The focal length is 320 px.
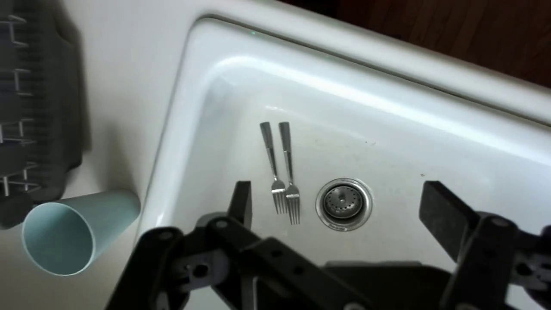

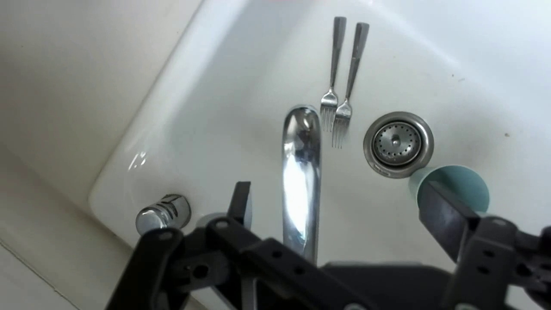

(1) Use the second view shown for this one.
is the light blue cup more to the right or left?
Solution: right
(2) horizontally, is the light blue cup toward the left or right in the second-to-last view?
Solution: left
